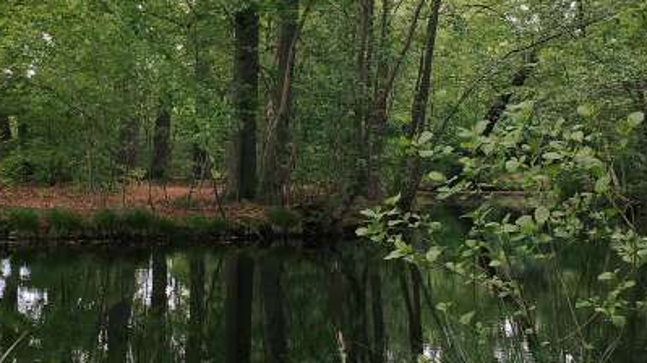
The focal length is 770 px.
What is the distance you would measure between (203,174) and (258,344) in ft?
35.7

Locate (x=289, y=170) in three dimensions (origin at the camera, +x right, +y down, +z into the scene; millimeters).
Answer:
(-654, -212, 14698)

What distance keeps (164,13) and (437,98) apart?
8.52m

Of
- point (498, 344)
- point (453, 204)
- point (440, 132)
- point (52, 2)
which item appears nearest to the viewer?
point (498, 344)

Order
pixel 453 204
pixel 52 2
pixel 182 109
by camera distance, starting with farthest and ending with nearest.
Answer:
pixel 453 204 > pixel 182 109 > pixel 52 2

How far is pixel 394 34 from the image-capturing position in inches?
635

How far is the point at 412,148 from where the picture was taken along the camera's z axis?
10.8ft

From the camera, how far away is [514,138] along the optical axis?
307 centimetres

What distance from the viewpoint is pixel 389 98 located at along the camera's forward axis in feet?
50.0

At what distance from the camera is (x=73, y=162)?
44.5 ft

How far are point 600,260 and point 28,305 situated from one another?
871cm

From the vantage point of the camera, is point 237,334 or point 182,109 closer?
point 237,334

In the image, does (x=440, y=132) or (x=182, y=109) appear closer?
(x=182, y=109)

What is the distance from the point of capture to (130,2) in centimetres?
1044

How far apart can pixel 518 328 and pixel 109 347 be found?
3129mm

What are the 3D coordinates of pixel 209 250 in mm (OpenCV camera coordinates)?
(-1787, 1068, 12181)

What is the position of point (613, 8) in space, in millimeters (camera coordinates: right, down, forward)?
(4938, -2954, 13200)

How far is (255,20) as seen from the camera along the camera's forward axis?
45.8 feet

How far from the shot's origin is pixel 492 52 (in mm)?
15648

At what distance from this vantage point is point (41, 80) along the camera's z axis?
12.2 m

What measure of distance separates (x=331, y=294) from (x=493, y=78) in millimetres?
7586

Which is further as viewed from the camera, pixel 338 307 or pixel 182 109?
pixel 182 109

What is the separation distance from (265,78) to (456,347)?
10881mm
